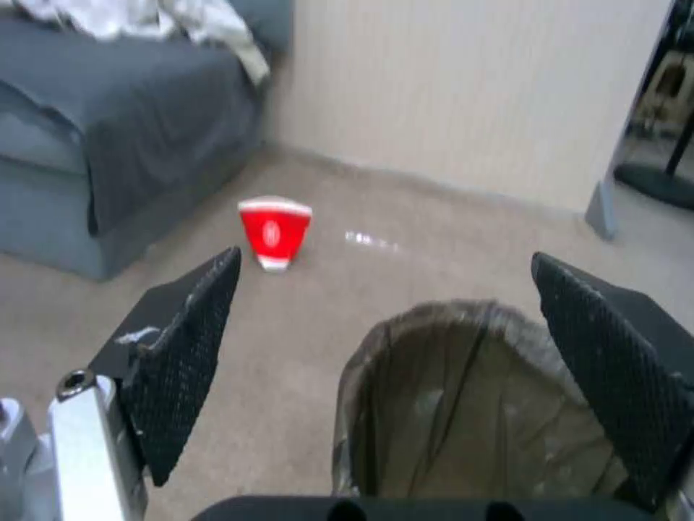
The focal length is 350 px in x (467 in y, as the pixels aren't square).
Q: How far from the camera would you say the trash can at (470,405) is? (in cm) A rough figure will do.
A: 35 centimeters
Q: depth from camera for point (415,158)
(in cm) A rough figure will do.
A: 129 centimeters
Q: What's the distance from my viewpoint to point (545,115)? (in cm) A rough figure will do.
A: 119 centimeters
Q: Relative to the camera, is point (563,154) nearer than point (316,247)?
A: No
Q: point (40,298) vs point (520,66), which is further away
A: Point (520,66)
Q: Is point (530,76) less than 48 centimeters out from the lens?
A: No
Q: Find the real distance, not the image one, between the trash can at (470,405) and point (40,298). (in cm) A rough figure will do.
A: 72 centimeters
